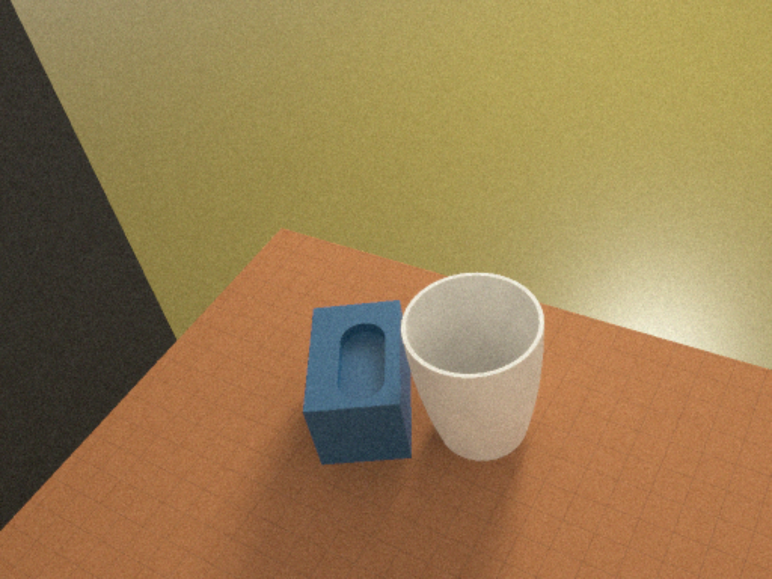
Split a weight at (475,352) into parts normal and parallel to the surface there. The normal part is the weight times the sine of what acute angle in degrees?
9 degrees
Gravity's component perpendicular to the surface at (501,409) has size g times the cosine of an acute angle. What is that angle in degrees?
85 degrees
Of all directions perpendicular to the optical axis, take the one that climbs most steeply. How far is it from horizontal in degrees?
46 degrees
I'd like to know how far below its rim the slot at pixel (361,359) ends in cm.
1.0 cm
